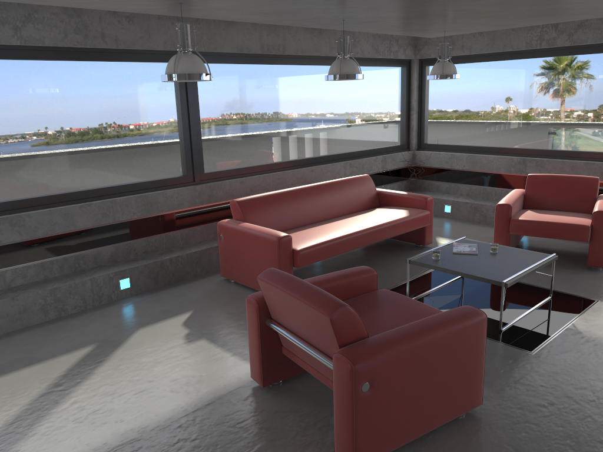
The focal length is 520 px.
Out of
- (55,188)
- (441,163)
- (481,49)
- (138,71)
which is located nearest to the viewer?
(55,188)

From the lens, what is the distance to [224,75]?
20.5 feet

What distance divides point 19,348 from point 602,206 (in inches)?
230

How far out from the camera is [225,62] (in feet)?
20.3

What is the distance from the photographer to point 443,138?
8618 mm

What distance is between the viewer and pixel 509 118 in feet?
25.4

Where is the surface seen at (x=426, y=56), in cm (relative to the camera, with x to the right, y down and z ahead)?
(200, -271, 835)

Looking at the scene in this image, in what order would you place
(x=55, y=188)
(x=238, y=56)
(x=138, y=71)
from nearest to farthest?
(x=55, y=188), (x=138, y=71), (x=238, y=56)

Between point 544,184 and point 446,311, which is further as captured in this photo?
point 544,184

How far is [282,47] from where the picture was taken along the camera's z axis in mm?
6610

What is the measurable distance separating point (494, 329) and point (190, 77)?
3160mm

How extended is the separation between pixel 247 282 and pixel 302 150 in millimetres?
2613

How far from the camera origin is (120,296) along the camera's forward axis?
528 cm

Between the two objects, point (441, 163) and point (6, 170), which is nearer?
point (6, 170)

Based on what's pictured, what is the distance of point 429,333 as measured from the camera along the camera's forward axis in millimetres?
2849

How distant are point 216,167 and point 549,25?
188 inches

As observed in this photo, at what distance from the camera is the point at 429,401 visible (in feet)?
9.56

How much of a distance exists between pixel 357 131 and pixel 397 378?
5.77 meters

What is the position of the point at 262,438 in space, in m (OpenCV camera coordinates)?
(-0.23, 1.24, 3.06)

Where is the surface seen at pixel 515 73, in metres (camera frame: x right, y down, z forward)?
(3.10, -2.20, 7.56)

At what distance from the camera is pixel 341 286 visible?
3.73m

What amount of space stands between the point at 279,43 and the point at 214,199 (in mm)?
2144

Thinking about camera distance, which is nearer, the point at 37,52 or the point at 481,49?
the point at 37,52
